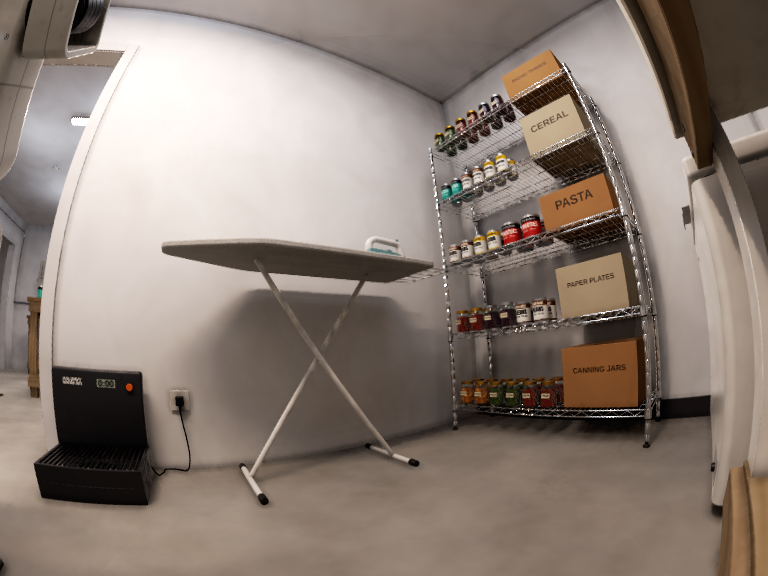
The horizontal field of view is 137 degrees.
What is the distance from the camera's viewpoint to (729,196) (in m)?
0.31

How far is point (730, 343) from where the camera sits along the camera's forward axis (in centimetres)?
38.1

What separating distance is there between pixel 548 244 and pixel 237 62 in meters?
2.07

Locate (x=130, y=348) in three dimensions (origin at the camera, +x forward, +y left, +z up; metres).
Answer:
(0.994, 1.015, -0.242)

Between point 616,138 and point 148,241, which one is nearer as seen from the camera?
point 148,241

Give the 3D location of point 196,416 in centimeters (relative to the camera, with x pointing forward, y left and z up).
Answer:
(110.0, 77.4, -53.1)

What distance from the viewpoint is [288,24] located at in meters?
1.58

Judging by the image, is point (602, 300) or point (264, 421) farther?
point (264, 421)

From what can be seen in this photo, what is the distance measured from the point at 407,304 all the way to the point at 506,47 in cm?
205.2

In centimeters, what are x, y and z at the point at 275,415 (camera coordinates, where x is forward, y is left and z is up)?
(130.0, 48.3, -56.7)

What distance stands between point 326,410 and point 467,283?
1.30 m

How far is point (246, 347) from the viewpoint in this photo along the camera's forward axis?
129.1cm

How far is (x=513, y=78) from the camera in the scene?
148.8 cm

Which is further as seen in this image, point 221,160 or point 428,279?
point 428,279

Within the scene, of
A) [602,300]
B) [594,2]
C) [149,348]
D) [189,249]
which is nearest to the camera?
[189,249]

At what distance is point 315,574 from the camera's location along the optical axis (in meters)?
0.48

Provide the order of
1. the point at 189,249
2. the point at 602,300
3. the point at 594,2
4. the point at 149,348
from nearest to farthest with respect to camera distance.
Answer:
the point at 189,249, the point at 149,348, the point at 602,300, the point at 594,2

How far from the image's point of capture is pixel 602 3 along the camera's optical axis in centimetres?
118.6

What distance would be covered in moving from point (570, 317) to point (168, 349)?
1.71 metres

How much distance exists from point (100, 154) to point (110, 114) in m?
0.24

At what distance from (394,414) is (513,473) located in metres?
0.81

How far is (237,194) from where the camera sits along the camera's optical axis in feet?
4.53

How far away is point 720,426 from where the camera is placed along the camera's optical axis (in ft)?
1.34
